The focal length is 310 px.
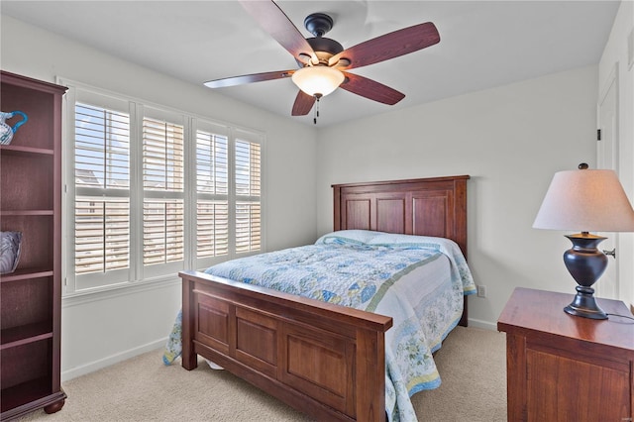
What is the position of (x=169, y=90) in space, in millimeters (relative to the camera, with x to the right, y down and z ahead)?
(-1373, -1123, 2914)

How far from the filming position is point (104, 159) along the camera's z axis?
246 cm

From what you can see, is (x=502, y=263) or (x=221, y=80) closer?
(x=221, y=80)

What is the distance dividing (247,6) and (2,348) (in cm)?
222

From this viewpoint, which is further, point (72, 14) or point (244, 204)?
point (244, 204)

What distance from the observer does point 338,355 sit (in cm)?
161

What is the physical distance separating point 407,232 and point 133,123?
2.99m

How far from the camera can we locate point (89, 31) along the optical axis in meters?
2.20

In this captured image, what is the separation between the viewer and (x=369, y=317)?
4.86ft

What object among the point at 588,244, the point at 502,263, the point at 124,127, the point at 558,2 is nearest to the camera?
the point at 588,244

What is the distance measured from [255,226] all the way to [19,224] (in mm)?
2063

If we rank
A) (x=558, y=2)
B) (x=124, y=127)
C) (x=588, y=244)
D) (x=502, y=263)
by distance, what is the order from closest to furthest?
(x=588, y=244), (x=558, y=2), (x=124, y=127), (x=502, y=263)

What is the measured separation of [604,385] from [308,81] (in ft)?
6.42

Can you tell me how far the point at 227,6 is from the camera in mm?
1936

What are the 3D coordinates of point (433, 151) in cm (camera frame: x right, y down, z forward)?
(134, -69, 360)

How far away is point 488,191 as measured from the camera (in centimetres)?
323

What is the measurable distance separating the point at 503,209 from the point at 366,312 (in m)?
2.35

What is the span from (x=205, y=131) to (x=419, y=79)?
2.17m

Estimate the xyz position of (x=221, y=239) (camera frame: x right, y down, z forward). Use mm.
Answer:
(-1013, 299, 3309)

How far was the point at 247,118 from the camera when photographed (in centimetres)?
361

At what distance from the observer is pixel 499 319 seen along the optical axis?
136cm

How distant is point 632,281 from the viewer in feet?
5.32

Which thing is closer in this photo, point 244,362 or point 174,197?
point 244,362
